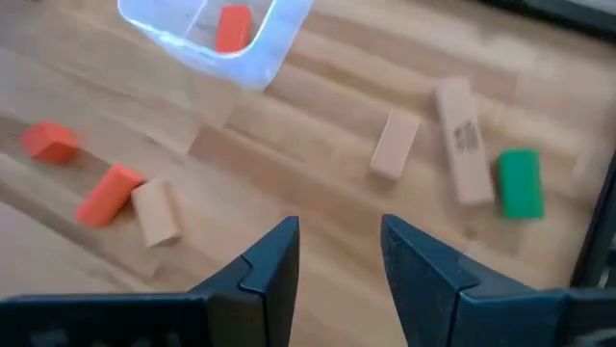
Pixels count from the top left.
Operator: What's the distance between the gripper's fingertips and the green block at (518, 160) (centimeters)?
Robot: 24.3
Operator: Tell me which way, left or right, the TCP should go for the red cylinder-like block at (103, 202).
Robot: left
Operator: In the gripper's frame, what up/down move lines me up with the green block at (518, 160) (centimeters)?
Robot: down: 3.0
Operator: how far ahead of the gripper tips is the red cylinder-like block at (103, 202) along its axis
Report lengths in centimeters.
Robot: 18.3
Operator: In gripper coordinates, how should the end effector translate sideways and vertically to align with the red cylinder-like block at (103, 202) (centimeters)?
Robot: left: 22.0, down: 7.9
